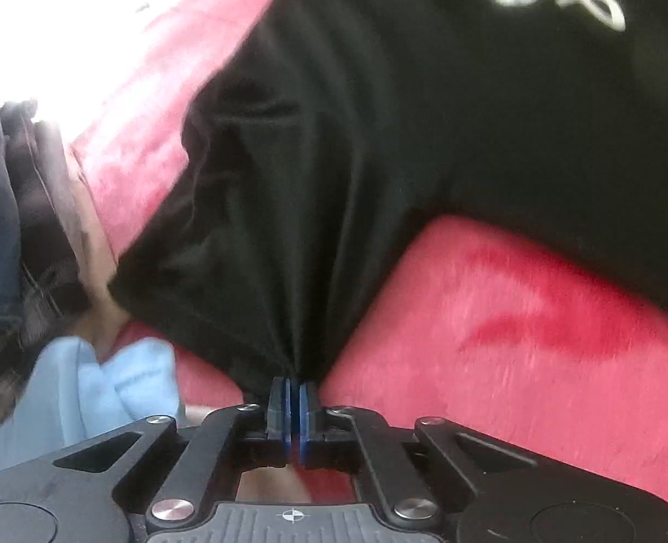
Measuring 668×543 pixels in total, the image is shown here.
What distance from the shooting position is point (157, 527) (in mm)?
51

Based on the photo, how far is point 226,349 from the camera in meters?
0.169

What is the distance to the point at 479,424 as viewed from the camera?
4.74 inches

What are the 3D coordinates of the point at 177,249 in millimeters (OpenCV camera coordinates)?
(-80, -12, 200)

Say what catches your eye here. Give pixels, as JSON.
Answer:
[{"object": "light blue garment", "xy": [85, 394]}]

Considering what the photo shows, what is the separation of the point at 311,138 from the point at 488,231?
0.285 ft

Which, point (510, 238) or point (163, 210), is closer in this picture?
point (510, 238)

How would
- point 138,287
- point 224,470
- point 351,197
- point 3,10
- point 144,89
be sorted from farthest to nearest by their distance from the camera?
1. point 3,10
2. point 144,89
3. point 138,287
4. point 351,197
5. point 224,470

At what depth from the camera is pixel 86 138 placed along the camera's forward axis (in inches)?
11.98

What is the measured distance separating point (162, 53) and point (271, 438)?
0.342 meters

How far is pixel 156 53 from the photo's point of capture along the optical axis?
30.7 centimetres

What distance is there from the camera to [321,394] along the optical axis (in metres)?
0.147

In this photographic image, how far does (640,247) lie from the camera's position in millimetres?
116

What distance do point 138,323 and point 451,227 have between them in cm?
16.3

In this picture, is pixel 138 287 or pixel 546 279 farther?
pixel 138 287

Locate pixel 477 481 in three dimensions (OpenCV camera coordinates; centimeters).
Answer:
(2.7, 3.8, 6.5)

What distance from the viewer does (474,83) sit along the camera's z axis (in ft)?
0.526

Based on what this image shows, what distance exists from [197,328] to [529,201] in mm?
151
